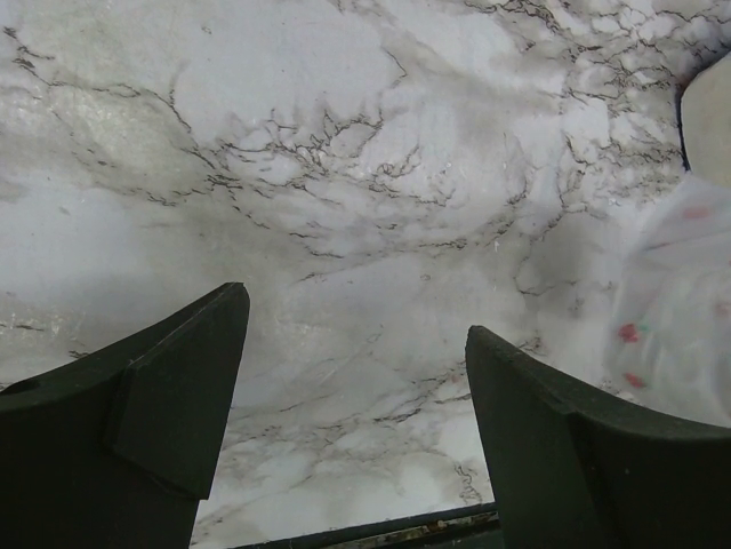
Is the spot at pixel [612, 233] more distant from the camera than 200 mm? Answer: yes
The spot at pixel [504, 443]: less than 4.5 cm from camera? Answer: no
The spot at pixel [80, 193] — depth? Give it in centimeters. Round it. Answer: 17 cm
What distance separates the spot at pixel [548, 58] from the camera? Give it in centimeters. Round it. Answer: 26 cm
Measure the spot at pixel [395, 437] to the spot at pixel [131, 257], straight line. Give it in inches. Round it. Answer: 7 in
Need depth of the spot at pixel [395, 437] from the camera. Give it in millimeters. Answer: 261 mm
